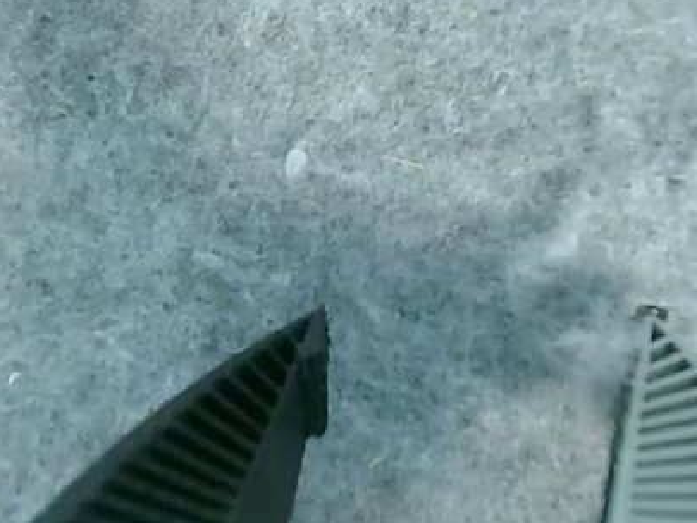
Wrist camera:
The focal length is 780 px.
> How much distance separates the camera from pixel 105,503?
0.089 m
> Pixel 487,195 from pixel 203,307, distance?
0.058 m
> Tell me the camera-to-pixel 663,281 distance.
0.131 m
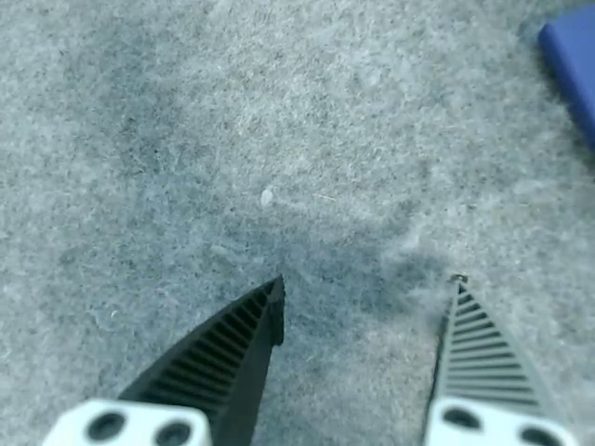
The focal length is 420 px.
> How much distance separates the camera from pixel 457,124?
0.137 m
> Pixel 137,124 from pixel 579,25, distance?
0.152 m
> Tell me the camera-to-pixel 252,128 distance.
0.153 m
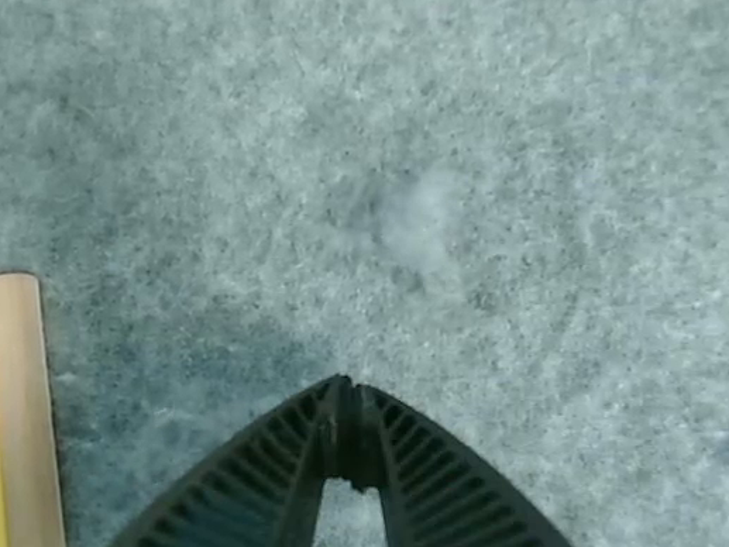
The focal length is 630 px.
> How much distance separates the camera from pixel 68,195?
0.179 m
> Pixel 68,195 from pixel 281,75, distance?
0.067 m
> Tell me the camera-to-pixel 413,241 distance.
0.159 m
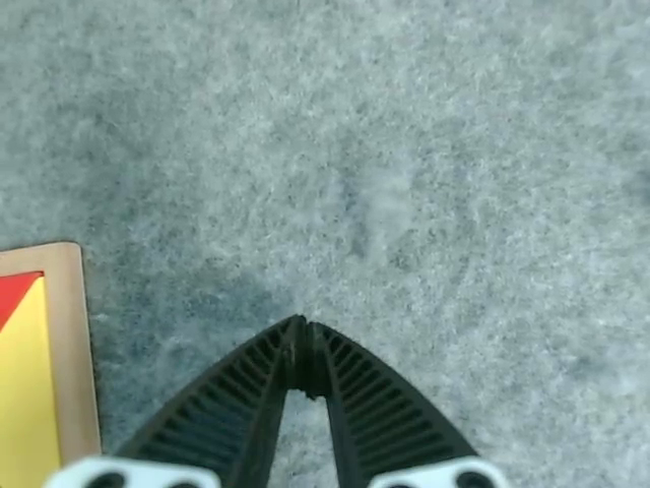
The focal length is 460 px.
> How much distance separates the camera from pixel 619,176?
0.148 m
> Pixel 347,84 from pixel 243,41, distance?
0.043 m
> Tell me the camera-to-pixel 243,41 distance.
0.170 m
